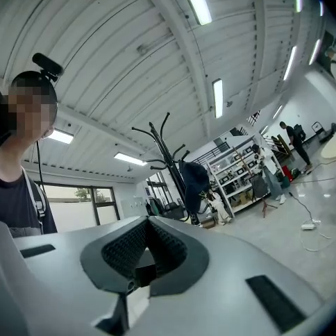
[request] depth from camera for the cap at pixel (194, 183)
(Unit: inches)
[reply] Depth: 19.9 inches.
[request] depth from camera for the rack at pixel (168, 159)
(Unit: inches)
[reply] Depth: 25.1 inches.
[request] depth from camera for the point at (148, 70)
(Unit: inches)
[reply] Depth: 47.0 inches.
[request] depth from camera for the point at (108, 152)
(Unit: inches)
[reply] Depth: 94.8 inches.
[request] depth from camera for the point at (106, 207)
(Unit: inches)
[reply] Depth: 124.6 inches.
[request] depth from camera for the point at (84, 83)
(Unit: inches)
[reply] Depth: 35.8 inches.
